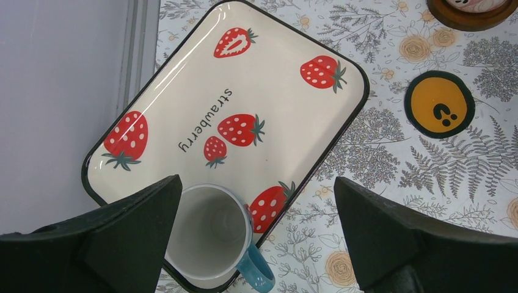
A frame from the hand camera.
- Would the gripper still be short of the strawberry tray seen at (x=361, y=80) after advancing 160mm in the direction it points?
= yep
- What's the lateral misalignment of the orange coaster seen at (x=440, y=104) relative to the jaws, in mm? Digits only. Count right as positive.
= 232
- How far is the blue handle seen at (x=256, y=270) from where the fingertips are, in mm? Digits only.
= 126
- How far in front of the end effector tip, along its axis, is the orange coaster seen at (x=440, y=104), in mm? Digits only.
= 177
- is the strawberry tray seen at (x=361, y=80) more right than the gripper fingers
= yep
